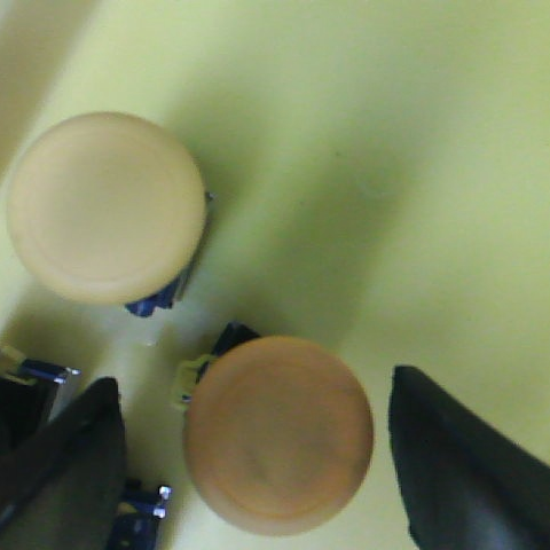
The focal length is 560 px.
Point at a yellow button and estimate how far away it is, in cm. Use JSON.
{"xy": [107, 197], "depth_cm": 11.1}
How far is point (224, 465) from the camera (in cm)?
11.0
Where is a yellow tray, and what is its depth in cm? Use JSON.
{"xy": [409, 159], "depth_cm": 19.3}
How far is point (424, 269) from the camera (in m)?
0.191
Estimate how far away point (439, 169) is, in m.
0.194
